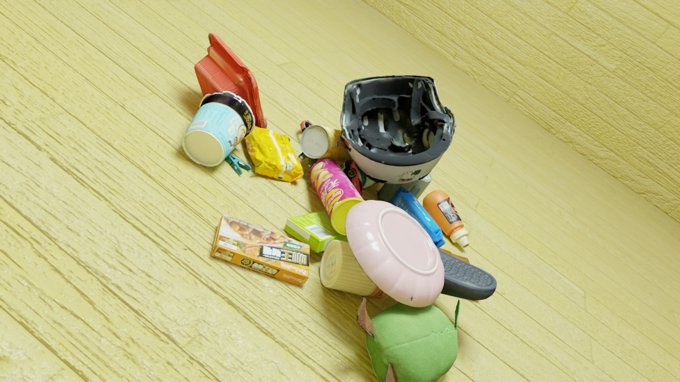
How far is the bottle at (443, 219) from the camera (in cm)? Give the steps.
Edges: (429, 193), (468, 245)
Actual size: about 15.3 cm
Apparent size = sqrt((468 - 429)^2 + (245 - 193)^2) = 65 px
Focal length: about 490 px
Depth = focal length * actual size / apparent size = 490 * 15.3 / 65 = 115.3 cm
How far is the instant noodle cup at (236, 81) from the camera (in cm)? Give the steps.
Edges: (202, 58), (265, 127)
Actual size: about 19.0 cm
Apparent size = sqrt((265 - 202)^2 + (127 - 58)^2) = 93 px
Depth = focal length * actual size / apparent size = 490 * 19.0 / 93 = 100.1 cm
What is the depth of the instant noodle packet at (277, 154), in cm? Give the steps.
Edges: (245, 137), (301, 176)
Actual size: about 13.7 cm
Apparent size = sqrt((301 - 245)^2 + (176 - 137)^2) = 68 px
Depth = focal length * actual size / apparent size = 490 * 13.7 / 68 = 98.7 cm
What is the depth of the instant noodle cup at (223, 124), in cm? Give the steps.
Edges: (237, 95), (200, 165)
Actual size: about 14.5 cm
Apparent size = sqrt((237 - 200)^2 + (165 - 95)^2) = 79 px
Depth = focal length * actual size / apparent size = 490 * 14.5 / 79 = 89.9 cm
